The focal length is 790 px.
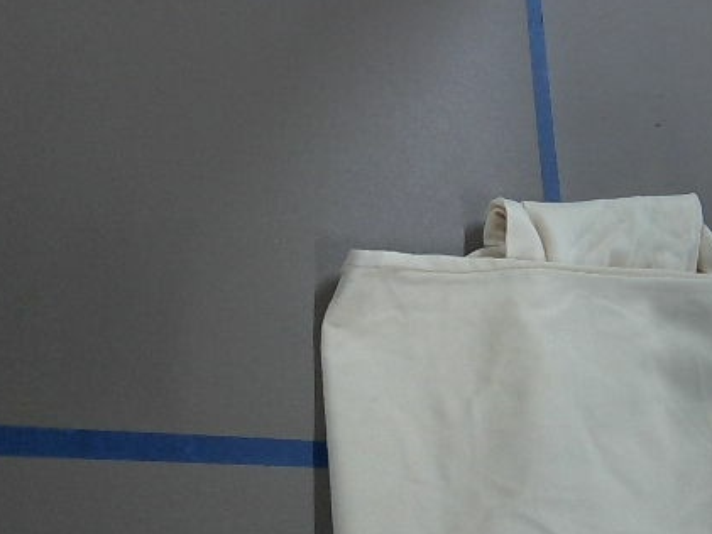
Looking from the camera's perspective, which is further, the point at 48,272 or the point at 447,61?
the point at 447,61

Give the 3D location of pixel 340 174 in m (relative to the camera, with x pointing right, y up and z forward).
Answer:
(-0.007, 0.042, 0.354)

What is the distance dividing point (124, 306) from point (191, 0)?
148mm

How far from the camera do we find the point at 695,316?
382 mm

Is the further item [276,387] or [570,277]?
[570,277]

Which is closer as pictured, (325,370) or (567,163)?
(325,370)

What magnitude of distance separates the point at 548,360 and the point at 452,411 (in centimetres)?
5.4

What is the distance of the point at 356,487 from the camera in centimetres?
30.4

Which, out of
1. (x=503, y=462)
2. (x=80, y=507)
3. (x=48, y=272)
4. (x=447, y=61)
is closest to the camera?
(x=80, y=507)

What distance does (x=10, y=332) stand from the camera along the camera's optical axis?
0.291 metres

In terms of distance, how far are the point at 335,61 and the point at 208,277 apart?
0.126 meters

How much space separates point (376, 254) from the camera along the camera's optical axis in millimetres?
338

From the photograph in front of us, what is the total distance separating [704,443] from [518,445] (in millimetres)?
96

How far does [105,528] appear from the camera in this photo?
10.95 inches

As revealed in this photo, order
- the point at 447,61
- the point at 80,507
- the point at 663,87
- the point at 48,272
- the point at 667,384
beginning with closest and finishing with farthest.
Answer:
1. the point at 80,507
2. the point at 48,272
3. the point at 667,384
4. the point at 447,61
5. the point at 663,87

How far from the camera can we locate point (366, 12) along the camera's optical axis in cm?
39.0

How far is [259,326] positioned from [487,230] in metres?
0.119

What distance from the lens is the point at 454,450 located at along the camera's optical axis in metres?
0.321

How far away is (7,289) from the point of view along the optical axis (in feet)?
0.969

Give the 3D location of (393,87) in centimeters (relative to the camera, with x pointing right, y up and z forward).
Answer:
(1.8, 8.8, 38.0)

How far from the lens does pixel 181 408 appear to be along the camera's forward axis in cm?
29.9

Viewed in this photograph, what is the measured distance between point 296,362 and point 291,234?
0.055 m

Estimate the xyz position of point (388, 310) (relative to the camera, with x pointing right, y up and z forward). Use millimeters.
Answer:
(14, -18, 336)
